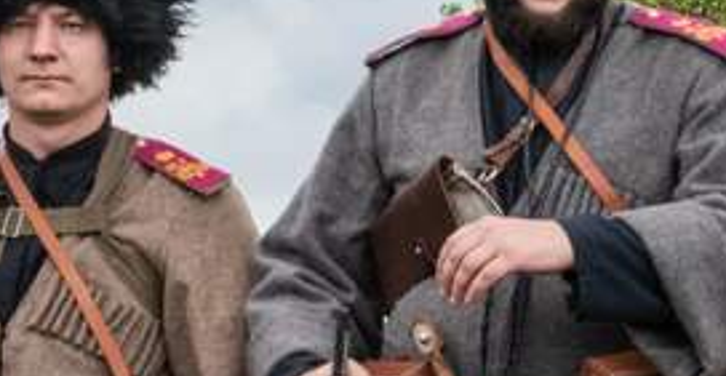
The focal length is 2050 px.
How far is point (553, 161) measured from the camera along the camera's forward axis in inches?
164

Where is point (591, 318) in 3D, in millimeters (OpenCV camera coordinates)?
(427, 245, 3820)

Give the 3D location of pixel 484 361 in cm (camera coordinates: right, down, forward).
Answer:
(24, 35, 410)

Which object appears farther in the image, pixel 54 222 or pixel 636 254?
pixel 54 222

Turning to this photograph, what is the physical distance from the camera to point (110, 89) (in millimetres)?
5168

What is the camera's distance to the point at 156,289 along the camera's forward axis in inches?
187

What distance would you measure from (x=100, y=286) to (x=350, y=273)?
0.64m

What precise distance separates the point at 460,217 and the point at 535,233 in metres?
0.28

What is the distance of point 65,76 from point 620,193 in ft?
4.77

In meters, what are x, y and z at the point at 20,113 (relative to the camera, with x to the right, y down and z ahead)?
(-0.81, -0.18, 4.93)

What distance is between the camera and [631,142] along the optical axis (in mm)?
4155

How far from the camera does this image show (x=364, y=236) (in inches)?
173

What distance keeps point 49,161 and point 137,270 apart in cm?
38

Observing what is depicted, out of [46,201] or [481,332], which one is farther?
[46,201]

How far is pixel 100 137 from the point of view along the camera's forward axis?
16.2ft

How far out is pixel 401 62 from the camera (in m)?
4.54

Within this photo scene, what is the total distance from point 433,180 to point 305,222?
499 mm

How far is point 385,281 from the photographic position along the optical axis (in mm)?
4327

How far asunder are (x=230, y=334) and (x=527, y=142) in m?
0.86

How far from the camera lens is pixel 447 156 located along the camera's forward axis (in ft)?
13.4
